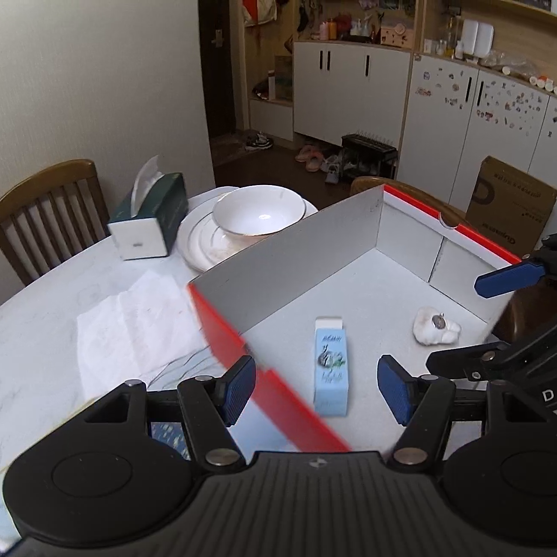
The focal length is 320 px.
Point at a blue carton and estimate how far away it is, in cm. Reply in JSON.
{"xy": [331, 393], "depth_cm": 27.9}
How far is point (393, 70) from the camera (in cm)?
159.4
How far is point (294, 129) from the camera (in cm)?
247.5
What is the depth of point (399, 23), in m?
1.541
